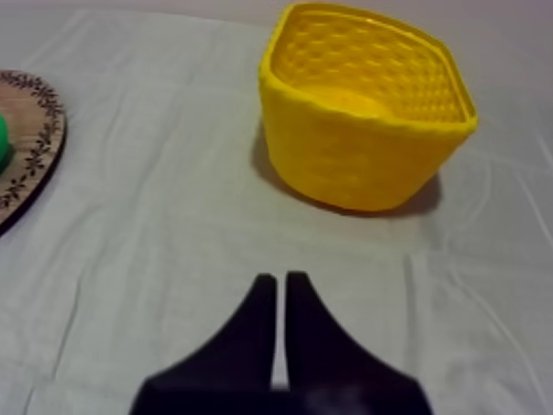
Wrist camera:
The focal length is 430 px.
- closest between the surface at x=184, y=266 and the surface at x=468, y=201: surface at x=184, y=266
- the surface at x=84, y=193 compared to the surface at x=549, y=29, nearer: surface at x=84, y=193
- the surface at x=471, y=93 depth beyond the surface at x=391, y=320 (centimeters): 27.1
